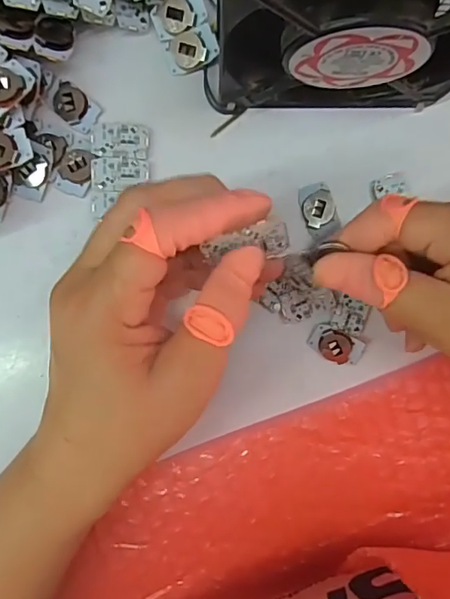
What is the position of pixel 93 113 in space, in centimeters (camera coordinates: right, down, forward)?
(-7.1, -10.1, 27.3)

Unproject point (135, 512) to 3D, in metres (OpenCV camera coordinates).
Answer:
(-0.048, 0.116, 0.266)

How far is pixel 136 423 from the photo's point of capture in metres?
0.189

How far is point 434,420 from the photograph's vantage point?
0.258 m

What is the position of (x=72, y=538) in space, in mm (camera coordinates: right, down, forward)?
(-63, 100, 205)

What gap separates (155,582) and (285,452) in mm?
106

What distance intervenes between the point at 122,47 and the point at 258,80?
80 millimetres

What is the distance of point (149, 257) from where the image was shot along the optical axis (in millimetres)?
181

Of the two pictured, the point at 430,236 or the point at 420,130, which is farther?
the point at 420,130

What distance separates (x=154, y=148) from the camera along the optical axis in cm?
27.3

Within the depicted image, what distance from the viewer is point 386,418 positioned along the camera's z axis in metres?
0.255

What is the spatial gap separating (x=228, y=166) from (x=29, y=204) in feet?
0.363

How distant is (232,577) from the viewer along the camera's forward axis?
0.275 m

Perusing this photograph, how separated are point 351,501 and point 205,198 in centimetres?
18.4

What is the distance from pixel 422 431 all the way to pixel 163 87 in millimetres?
235

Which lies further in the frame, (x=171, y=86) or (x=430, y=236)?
(x=171, y=86)

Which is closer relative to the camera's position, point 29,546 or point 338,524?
point 29,546

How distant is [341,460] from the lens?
259 millimetres

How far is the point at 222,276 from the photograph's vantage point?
0.659 ft

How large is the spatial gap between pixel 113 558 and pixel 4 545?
3.26 inches

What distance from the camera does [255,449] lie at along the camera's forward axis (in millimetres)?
258
